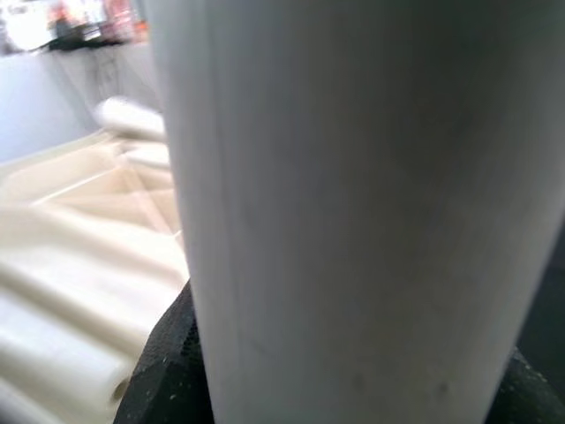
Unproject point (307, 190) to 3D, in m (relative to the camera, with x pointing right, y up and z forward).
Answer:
(0.004, 0.003, 0.053)

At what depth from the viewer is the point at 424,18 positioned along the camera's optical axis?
4.6 centimetres

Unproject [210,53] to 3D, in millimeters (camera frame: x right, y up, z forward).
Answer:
(-10, 22, 51)

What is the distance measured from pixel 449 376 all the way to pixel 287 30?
2.47 inches

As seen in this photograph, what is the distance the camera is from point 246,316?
0.061m

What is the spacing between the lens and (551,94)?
51mm

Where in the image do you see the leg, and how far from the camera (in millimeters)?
[352,202], 52 millimeters

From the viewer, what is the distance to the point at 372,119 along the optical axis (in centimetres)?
4.9

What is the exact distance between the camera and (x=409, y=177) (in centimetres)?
5.1

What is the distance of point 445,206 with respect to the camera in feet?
0.171

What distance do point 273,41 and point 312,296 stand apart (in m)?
0.038

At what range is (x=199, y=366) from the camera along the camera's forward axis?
2.43 inches

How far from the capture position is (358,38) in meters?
0.047

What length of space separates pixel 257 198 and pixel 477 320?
4.3cm

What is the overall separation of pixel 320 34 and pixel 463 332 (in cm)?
5.3
